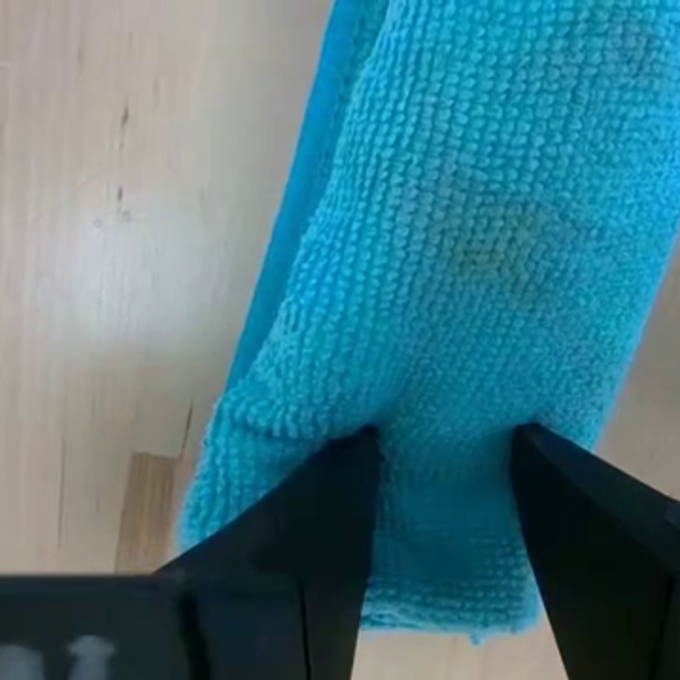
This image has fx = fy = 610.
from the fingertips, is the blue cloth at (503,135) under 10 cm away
Yep.
